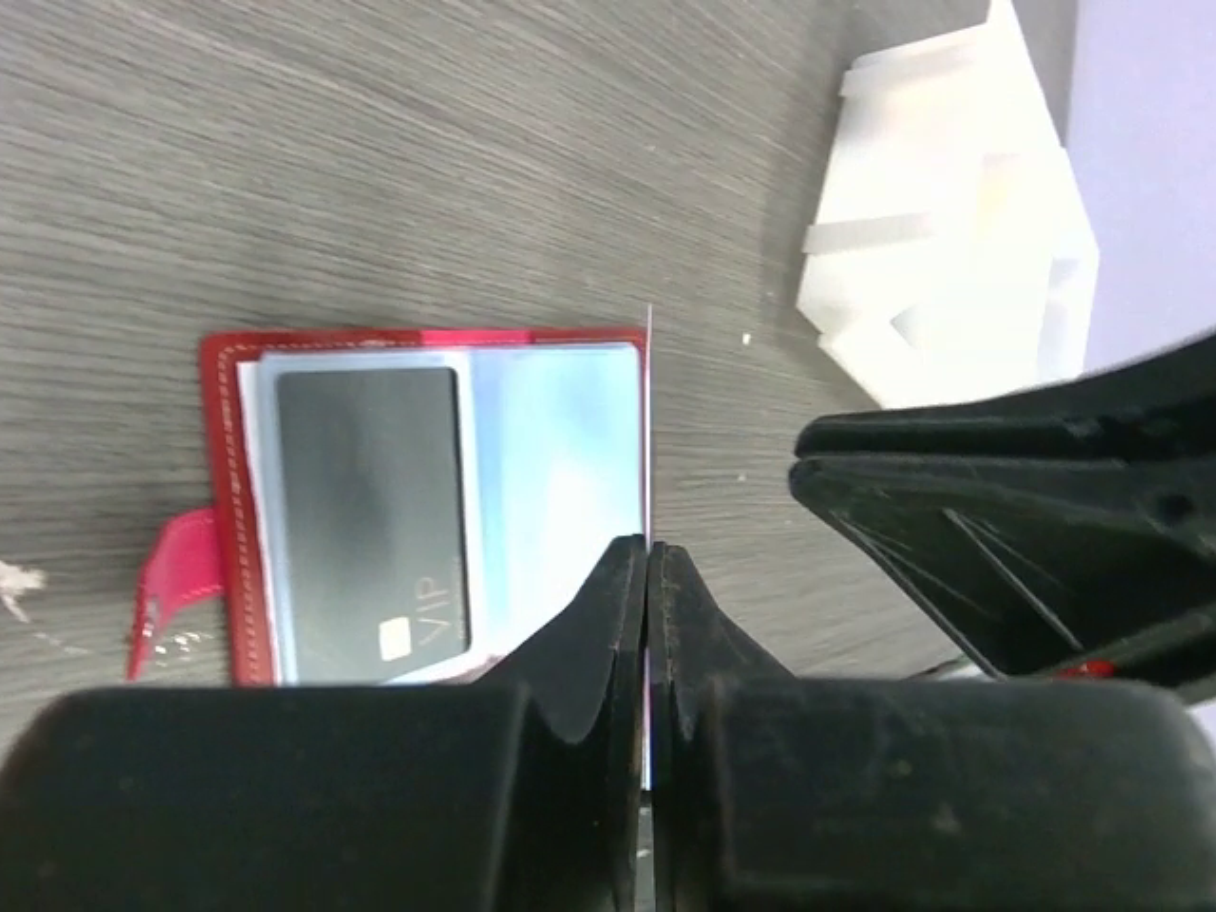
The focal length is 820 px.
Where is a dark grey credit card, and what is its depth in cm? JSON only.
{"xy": [369, 441], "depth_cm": 21.7}
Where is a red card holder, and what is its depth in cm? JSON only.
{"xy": [228, 350], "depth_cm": 19.4}
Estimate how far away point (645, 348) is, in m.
0.31
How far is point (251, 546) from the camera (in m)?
0.20
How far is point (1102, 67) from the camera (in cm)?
78.6
